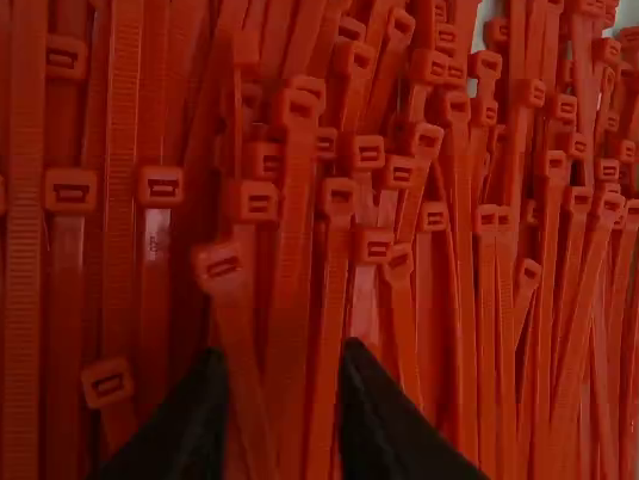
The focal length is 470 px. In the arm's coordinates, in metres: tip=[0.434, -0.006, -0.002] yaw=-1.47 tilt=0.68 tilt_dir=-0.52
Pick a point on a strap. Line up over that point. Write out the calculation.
Strap: pixel (22, 423)
Where the gripper would land: (272, 360)
Error right in the image ~ -0.047 m
Error up in the image ~ -0.007 m
Image right, in the arm's axes = (cos(yaw), sin(yaw)) = (cos(-1.47), sin(-1.47)) = (0.101, -0.995)
Image up, in the arm's axes = (-sin(yaw), cos(yaw)) = (0.995, 0.101)
Move = error right * image right + error up * image up = -0.047 * (0.101, -0.995) + (-0.007) * (0.995, 0.101) = (-0.012, 0.046) m
Target = tip + move = (0.434, -0.006) + (-0.012, 0.046) = (0.422, 0.040) m
Distance to move = sqrt((-0.012)**2 + 0.046**2) = 0.048 m
Lined up before moving (within 0.02 m)? 0.048 >= 0.02, so no
